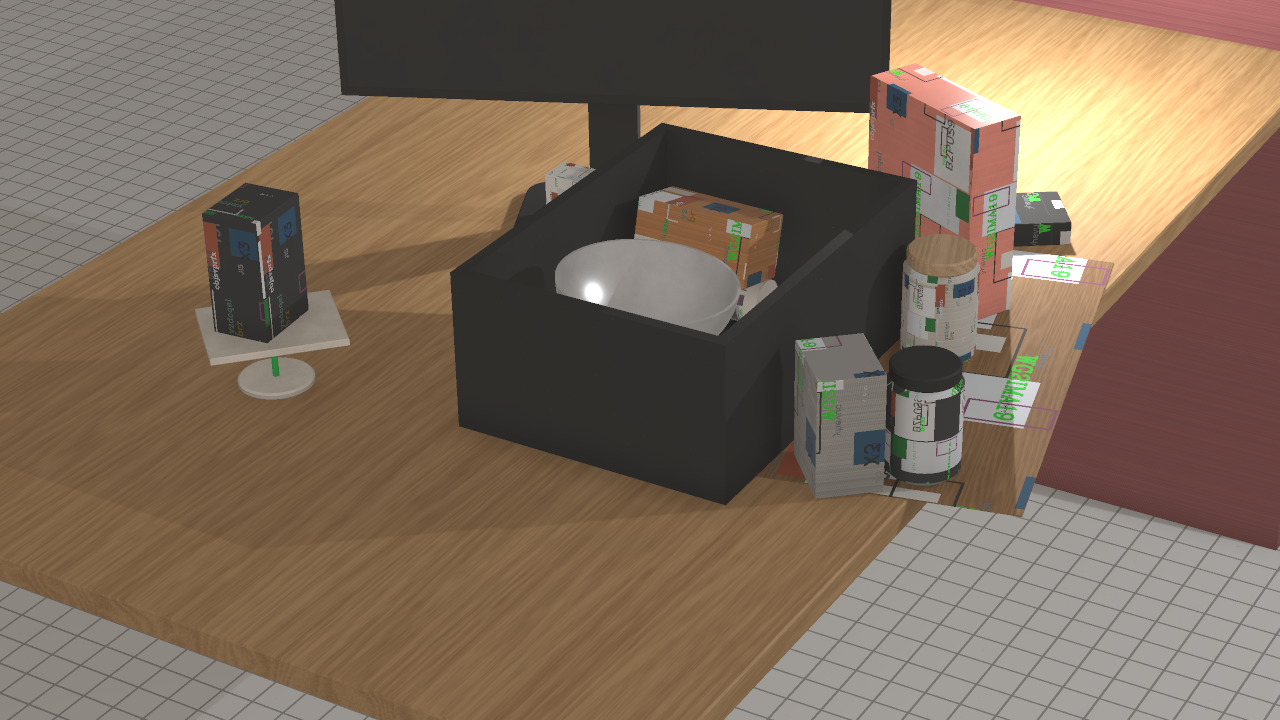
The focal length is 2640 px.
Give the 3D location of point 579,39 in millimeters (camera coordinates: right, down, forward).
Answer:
(-66, -350, 2881)

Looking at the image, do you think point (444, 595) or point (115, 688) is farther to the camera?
point (115, 688)

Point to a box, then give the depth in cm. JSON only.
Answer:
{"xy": [714, 230], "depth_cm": 270.1}

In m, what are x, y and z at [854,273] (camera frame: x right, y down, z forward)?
(0.211, -0.085, 2.597)

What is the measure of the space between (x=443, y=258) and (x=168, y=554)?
24.75 inches

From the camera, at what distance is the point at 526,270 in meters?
2.62

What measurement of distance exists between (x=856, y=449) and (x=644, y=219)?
1.370 feet

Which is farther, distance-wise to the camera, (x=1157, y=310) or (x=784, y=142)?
(x=1157, y=310)

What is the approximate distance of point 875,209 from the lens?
262.1 cm

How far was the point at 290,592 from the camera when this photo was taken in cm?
235.0

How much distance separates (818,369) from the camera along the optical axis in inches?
95.67

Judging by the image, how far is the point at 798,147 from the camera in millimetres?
3167

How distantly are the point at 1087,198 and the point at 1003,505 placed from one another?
2.237 feet

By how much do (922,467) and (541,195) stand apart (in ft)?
2.42

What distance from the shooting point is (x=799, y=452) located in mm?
2515

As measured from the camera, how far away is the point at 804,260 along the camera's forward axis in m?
2.78

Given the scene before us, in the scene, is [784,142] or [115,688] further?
[115,688]

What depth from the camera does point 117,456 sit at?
256.1 centimetres
